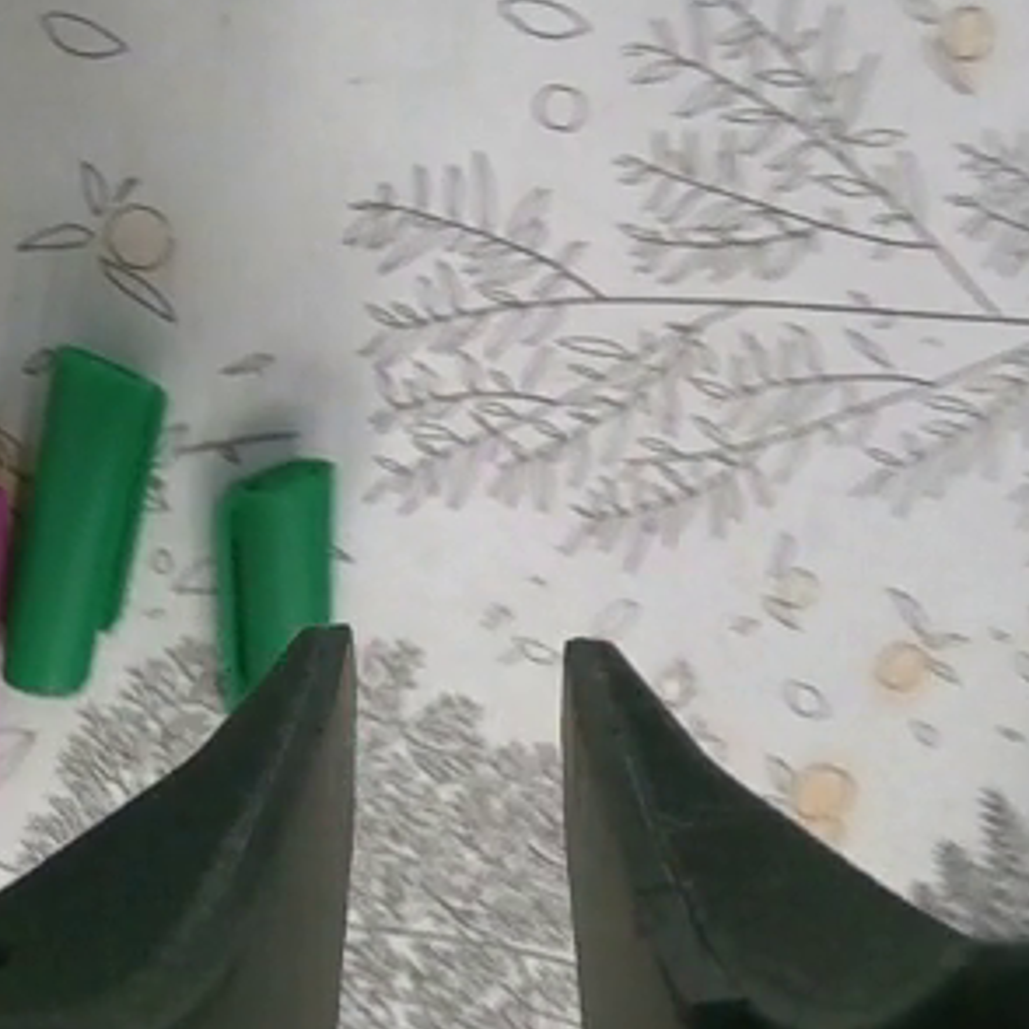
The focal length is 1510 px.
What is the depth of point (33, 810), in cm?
19.4
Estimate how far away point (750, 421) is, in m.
0.22
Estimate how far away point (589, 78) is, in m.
0.19
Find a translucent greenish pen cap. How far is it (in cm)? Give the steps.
Pixel: (106, 407)
Opposite edges: (49, 696), (111, 366)
Size in pixels = √((111 - 49)² + (696 - 366)²) = 336 px
True size ≈ 4.1 cm
Distance = focal length · true size / size in pixels = 1510 · 4.1 / 336 = 18.4 cm
